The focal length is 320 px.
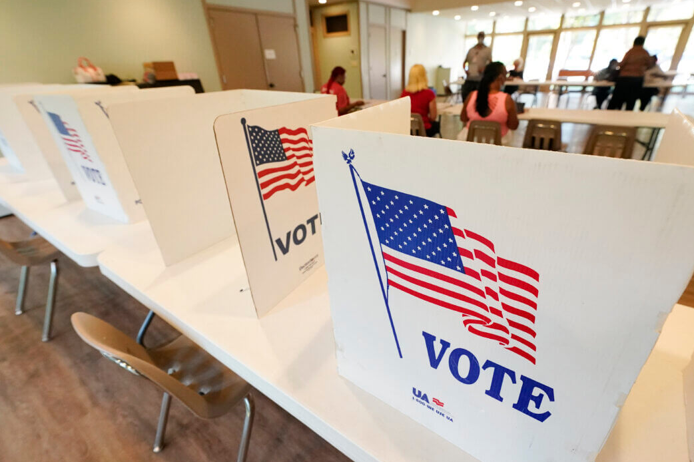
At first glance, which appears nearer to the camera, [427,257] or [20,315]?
[427,257]

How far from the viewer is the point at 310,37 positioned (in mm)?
5923

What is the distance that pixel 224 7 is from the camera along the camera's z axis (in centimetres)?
467

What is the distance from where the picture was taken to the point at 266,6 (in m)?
5.14

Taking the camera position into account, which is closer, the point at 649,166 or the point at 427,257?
the point at 649,166

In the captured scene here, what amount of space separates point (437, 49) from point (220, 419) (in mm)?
11092

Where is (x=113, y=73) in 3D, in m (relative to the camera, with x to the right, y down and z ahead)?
(-2.74, -1.87, 3.94)

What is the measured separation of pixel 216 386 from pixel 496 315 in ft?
3.51

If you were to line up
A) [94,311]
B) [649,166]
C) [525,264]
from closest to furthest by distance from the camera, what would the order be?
1. [649,166]
2. [525,264]
3. [94,311]

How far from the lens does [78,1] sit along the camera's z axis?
3554 mm

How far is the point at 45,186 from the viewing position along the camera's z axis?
198 cm

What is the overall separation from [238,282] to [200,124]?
57 centimetres

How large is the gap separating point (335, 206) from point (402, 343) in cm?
28

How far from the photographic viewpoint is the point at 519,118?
9.83 ft

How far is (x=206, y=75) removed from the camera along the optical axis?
15.5ft

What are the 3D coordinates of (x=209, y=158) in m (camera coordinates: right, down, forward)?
(-0.50, -0.27, 1.21)

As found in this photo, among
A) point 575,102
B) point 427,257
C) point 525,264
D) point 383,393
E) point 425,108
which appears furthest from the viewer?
point 575,102

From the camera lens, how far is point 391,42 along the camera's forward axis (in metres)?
7.70

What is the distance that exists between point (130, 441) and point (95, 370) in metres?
0.53

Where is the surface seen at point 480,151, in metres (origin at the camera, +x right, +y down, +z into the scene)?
(0.16, -0.09, 0.36)

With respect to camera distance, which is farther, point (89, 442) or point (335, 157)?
point (89, 442)

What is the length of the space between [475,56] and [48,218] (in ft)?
19.2

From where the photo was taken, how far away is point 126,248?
1.30 m
